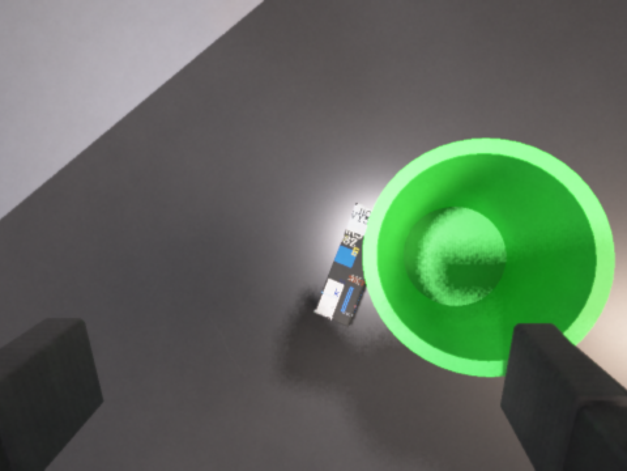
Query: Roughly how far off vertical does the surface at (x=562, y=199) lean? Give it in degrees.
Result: 0°
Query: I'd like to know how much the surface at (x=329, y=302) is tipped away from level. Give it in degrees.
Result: 0°
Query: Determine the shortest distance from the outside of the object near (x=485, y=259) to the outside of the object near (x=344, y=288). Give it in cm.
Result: 0.8 cm
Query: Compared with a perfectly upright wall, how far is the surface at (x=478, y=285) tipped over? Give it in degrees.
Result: 90°
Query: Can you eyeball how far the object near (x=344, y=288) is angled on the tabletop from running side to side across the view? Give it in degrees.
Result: 68°
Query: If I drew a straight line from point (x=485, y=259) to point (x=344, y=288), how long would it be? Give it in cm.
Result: 7.6 cm
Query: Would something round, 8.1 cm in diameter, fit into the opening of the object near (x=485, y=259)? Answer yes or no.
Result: No
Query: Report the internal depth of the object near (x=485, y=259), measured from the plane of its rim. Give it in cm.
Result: 9.4 cm
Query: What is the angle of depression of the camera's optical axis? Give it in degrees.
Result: 72°
